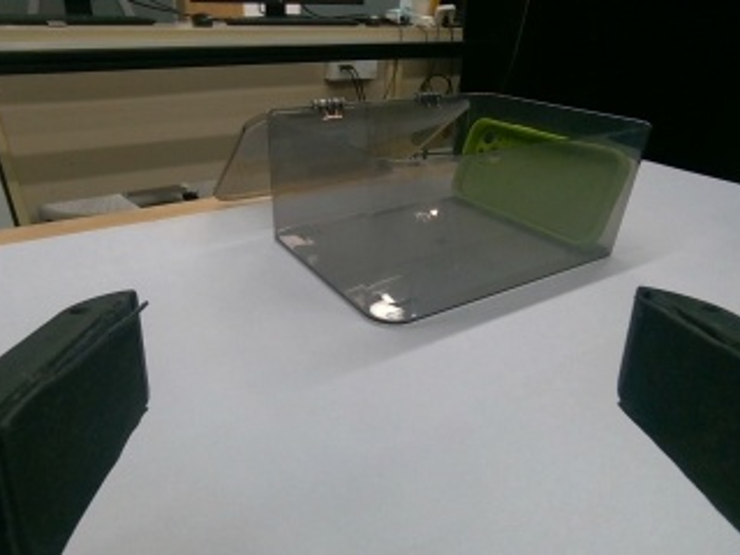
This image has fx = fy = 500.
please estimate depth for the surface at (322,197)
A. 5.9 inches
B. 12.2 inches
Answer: B
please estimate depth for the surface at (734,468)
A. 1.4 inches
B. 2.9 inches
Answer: B
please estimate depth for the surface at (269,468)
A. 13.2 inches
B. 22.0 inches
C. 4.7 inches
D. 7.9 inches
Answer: D
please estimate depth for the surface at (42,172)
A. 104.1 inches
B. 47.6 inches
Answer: B
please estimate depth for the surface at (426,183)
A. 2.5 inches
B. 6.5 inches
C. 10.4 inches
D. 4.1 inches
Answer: C
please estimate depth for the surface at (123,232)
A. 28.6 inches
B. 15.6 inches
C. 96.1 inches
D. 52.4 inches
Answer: B
